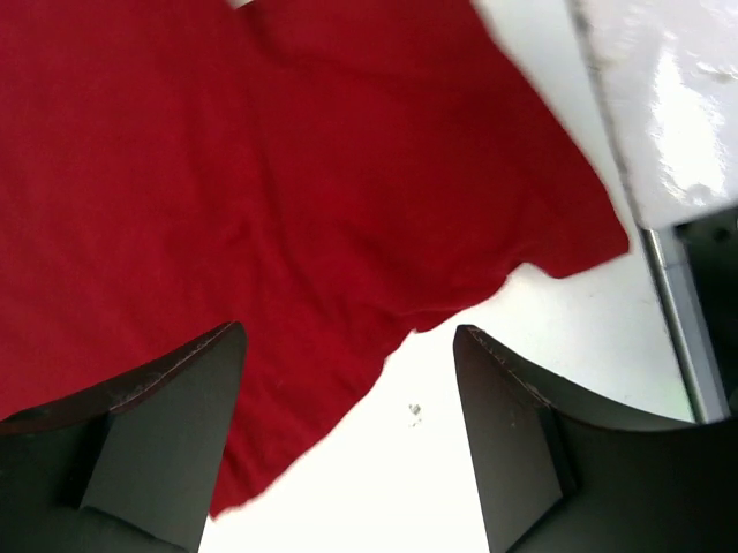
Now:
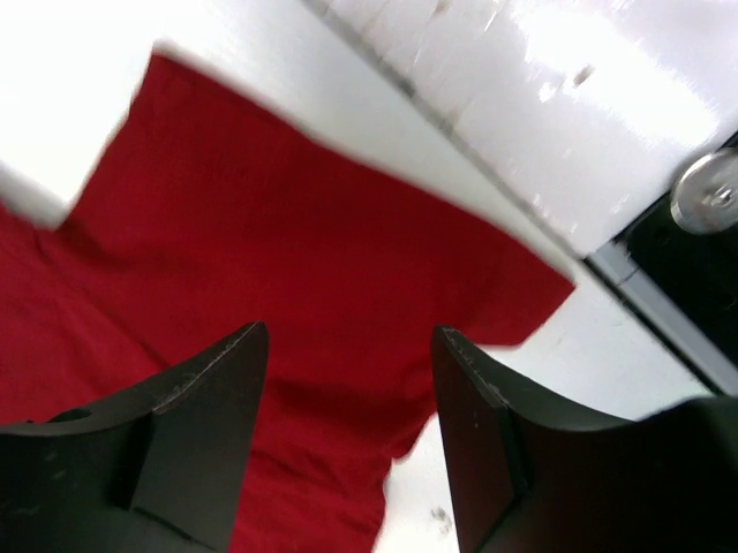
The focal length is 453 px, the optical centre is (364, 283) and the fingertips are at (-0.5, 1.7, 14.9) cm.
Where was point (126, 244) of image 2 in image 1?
[294, 46]
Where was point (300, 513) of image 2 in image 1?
[303, 352]
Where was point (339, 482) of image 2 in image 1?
[352, 337]
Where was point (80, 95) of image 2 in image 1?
out of view
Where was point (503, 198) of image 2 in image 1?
[608, 150]
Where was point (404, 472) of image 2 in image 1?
[410, 352]
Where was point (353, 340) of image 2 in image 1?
[430, 216]
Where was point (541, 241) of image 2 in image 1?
[621, 199]
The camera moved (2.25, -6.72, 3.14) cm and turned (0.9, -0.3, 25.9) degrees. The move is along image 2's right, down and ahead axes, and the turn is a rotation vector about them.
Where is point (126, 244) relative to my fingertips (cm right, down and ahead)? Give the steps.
In image 1: (294, 46)
Lens distortion: small
Corrected for the turn = (294, 46) rotated by (-0.9, 0.3, -25.9) degrees = (203, 108)
Parallax in y = 108 - 244 = -136 px
Pixels from centre = 108 - 283 = -175 px
Depth = (focal length × move down - pixels from centre × move ahead) / parallax = (453 × (-6.72) - (-175) × 3.14) / (-136) = (-3044.16 - (-549.5)) / (-136) = -2494.66 / (-136) = 18.3 cm
Right of the camera = (x - centre x) × depth / focal length = (126 - 364) × 18.3 / 453 = -9.6 cm
Down from the camera = (y - centre y) × depth / focal length = (244 - 283) × 18.3 / 453 = -1.6 cm
Offset = (right, down, depth) - fingertips = (-9.6, -1.6, 18.3) - (-0.5, 1.7, 14.9) = (-9.1, -3.3, 3.4) cm
Is that point where the fingertips would close? no
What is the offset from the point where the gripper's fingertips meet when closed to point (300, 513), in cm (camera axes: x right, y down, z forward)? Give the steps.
In image 1: (303, 352)
Lens distortion: small
Corrected for the turn = (303, 352) rotated by (-0.9, 0.3, -25.9) degrees = (343, 378)
Parallax in y = 378 - 513 = -135 px
Pixels from centre = 378 - 283 = 95 px
Depth = (focal length × move down - pixels from centre × move ahead) / parallax = (453 × (-6.72) - 95 × 3.14) / (-135) = (-3044.16 - 298.3) / (-135) = -3342.46 / (-135) = 24.8 cm
Right of the camera ≈ -3.5 cm
Down from the camera ≈ 12.8 cm
Offset = (right, down, depth) - fingertips = (-3.5, 12.8, 24.8) - (-0.5, 1.7, 14.9) = (-3.0, 11.1, 9.9) cm
Is that point where the fingertips would close? no
